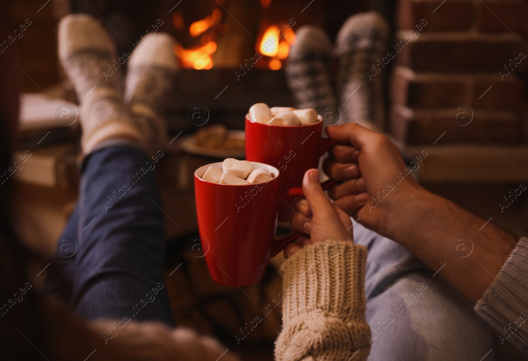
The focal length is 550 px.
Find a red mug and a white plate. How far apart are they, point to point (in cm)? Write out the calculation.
Red mug: at (240, 226), depth ≈ 49.3 cm
White plate: at (212, 152), depth ≈ 99.2 cm
Gap in the image plane ≈ 11.7 cm
Depth gap = 99.2 - 49.3 = 49.9 cm
Total distance = sqrt(gap in the image plane^2 + depth gap^2) = sqrt(11.7^2 + 49.9^2) = 51.3 cm
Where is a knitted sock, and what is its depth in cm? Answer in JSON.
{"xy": [94, 81], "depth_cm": 103.7}
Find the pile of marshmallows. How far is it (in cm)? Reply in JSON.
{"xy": [236, 173], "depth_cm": 49.9}
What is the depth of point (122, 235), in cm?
65.1
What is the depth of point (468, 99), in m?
1.077
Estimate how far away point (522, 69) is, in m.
1.083
